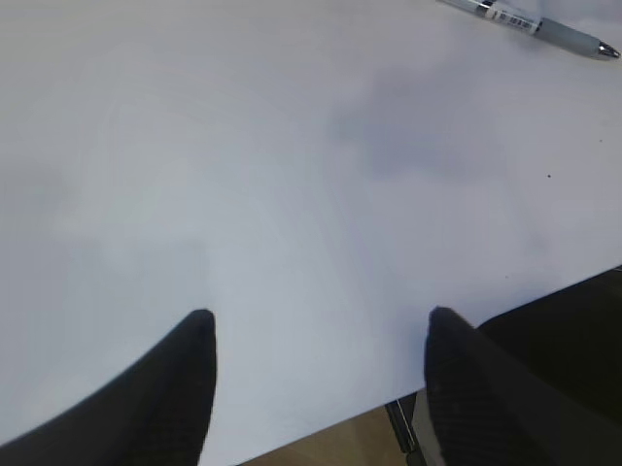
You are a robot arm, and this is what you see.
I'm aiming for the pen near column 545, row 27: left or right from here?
right
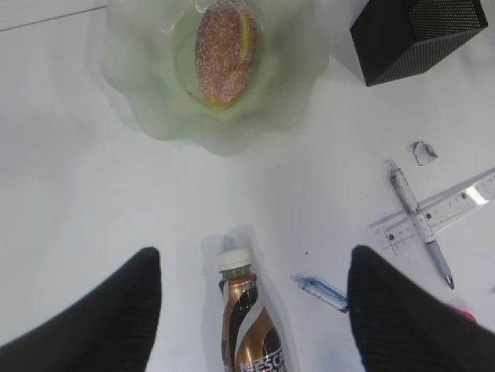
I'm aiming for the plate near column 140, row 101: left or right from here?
left
